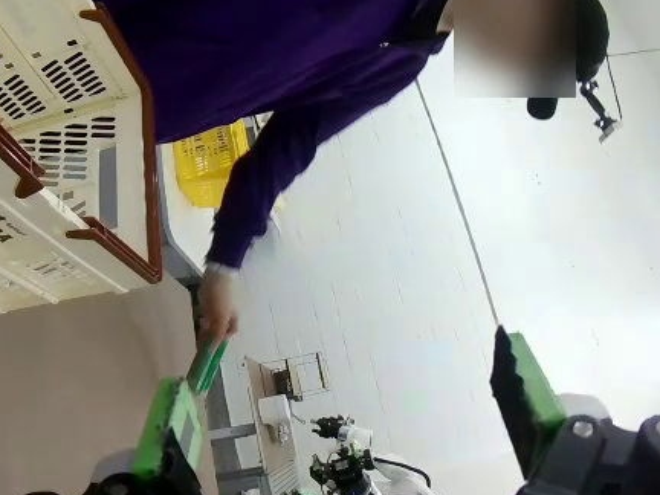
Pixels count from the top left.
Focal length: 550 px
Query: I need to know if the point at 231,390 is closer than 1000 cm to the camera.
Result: yep
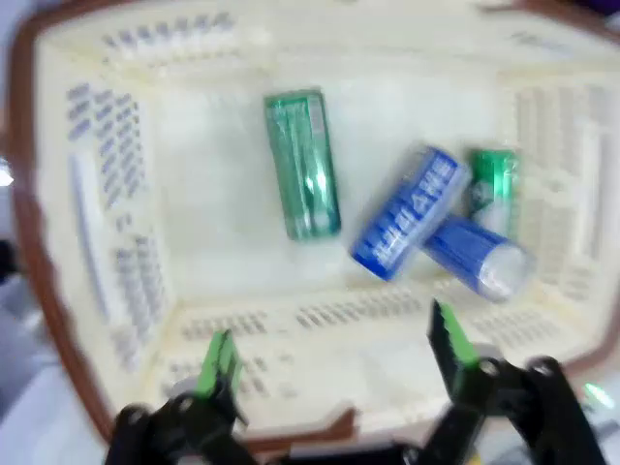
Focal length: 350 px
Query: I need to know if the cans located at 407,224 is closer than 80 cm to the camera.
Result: yep
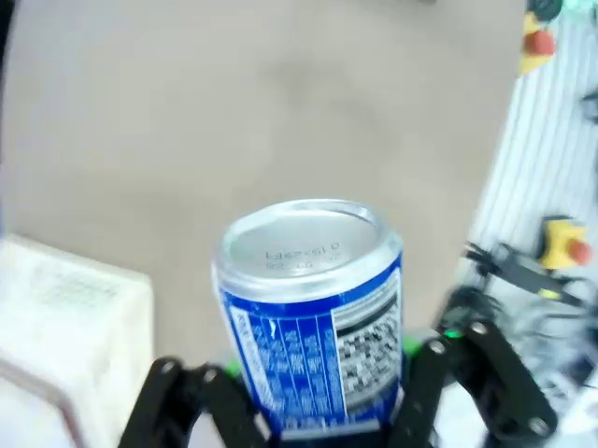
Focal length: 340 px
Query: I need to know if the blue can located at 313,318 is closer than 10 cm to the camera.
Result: yep
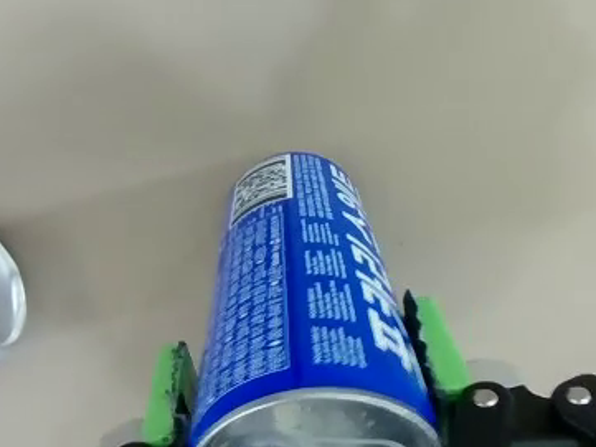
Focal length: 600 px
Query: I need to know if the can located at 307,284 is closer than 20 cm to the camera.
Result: yep
